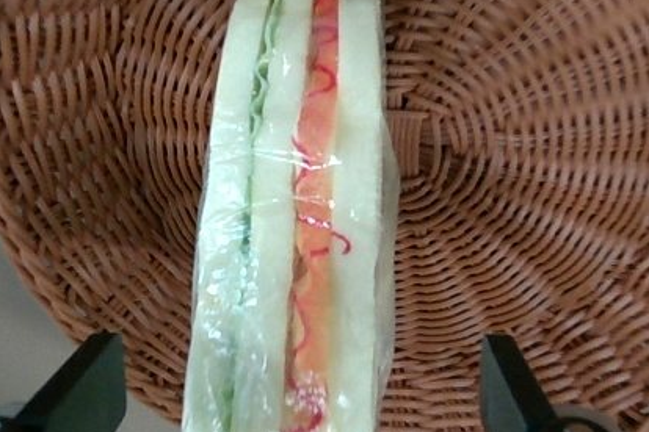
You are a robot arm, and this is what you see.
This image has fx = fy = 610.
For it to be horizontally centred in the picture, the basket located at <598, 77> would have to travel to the left.
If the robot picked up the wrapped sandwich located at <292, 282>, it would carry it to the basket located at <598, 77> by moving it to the right in the frame.
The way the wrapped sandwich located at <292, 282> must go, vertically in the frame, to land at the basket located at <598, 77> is up.
